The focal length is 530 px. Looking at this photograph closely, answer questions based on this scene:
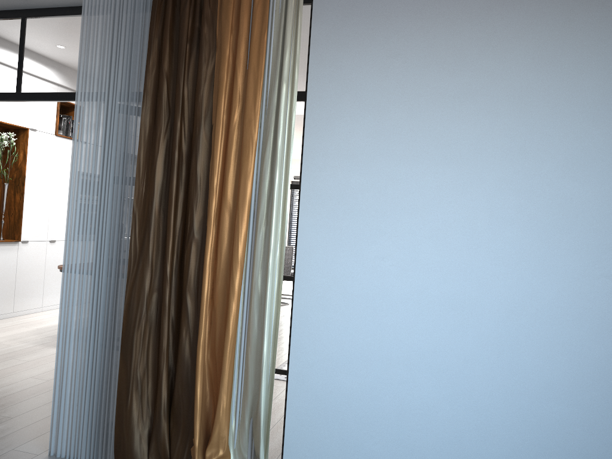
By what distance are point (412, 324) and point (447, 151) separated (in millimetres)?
850

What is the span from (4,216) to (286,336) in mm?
5093

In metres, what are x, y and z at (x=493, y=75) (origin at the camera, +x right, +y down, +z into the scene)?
(0.88, -0.66, 2.50)

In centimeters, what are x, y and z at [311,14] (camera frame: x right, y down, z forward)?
(3, -113, 297)

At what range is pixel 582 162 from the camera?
239 centimetres

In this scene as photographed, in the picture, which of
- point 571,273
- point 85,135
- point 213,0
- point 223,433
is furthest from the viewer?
point 85,135

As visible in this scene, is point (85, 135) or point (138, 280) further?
point (85, 135)

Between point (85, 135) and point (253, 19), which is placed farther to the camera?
point (85, 135)

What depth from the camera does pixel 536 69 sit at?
2451mm

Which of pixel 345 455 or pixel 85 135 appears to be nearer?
pixel 345 455

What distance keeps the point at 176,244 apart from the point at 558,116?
198 centimetres

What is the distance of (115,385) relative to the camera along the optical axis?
2.93 m

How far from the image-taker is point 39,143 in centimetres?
691

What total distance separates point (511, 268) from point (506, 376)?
0.50 m

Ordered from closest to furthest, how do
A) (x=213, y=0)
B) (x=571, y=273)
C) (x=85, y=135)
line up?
(x=571, y=273) < (x=213, y=0) < (x=85, y=135)

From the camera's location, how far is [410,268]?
257cm

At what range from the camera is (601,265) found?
2353 millimetres

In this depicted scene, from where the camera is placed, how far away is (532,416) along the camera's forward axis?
2.41 meters

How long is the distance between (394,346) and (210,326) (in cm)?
94

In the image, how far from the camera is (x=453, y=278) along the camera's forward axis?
2.52m

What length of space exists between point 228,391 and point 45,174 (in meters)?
5.57

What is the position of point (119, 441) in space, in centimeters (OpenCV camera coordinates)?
(-94, 114, 268)

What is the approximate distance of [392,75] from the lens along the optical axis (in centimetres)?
263
